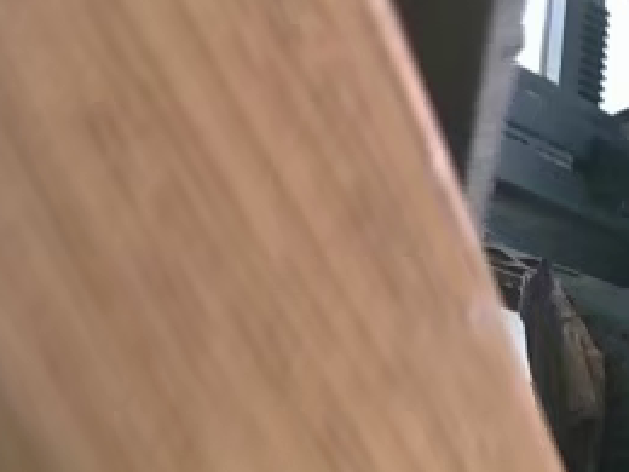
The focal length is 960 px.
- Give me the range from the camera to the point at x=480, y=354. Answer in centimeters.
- Its depth is about 5.7 cm.
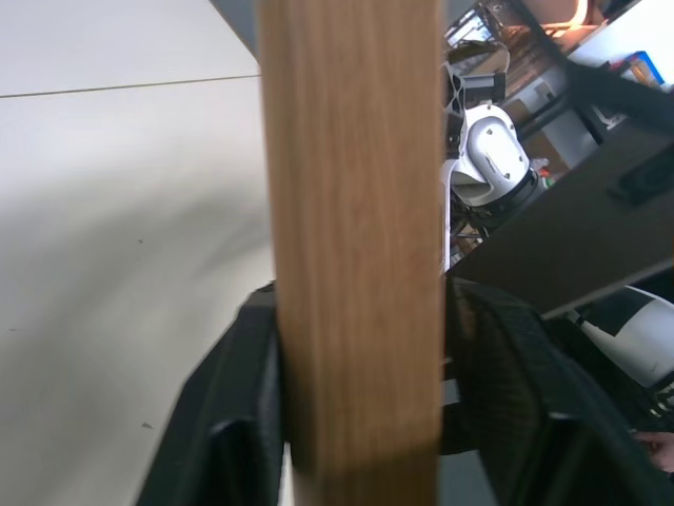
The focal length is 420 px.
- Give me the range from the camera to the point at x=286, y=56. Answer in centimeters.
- Its depth is about 6.7 cm.
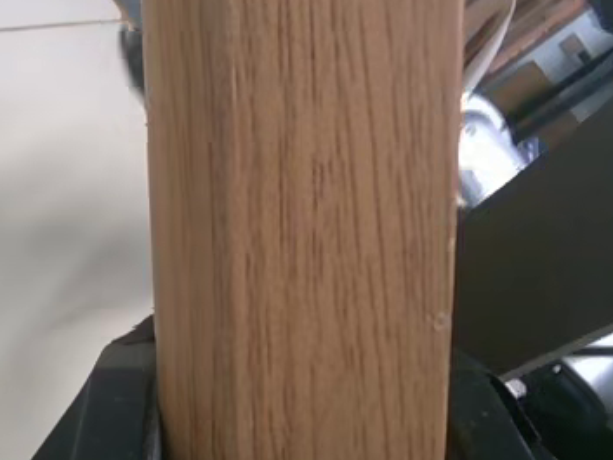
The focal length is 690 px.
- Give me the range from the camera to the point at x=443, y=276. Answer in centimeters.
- Its depth is about 6.9 cm.
